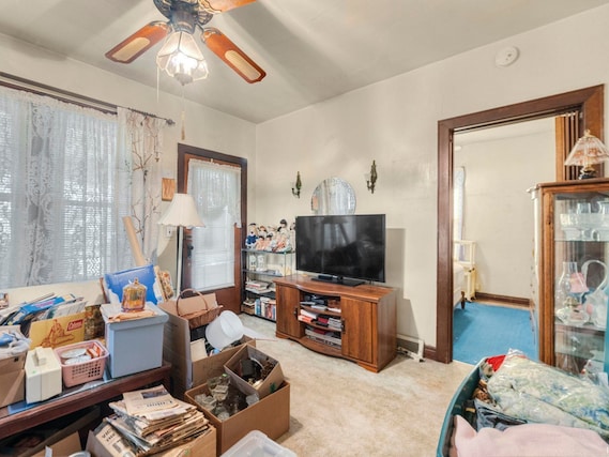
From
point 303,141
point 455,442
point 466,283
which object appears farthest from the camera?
point 466,283

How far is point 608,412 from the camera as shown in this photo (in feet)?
2.61

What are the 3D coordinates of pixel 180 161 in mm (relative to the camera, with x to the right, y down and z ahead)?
(-1407, -761, 3181)

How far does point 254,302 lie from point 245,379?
6.95 feet

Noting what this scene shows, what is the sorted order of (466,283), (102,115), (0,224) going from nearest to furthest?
(0,224)
(102,115)
(466,283)

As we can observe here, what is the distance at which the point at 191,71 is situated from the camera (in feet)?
5.40

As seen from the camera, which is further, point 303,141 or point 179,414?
point 303,141

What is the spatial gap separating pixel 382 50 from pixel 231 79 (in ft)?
4.69

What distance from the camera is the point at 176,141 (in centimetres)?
315

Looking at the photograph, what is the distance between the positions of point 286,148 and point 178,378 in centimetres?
293

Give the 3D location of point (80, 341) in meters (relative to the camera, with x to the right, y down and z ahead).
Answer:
(-1.23, 0.62, 1.52)

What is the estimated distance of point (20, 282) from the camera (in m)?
2.13

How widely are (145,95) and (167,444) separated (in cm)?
306

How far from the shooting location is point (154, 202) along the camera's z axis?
113 inches

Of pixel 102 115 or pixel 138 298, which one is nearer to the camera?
pixel 138 298

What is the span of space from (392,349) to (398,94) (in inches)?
95.6

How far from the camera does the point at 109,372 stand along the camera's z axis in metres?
1.32

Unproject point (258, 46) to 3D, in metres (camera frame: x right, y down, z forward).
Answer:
(-0.38, -1.46, 2.31)

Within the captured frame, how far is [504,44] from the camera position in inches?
92.2

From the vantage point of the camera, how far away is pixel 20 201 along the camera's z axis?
212cm

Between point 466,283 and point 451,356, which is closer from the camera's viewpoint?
point 451,356

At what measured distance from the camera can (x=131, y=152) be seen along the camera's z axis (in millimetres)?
2711

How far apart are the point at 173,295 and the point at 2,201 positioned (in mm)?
1442
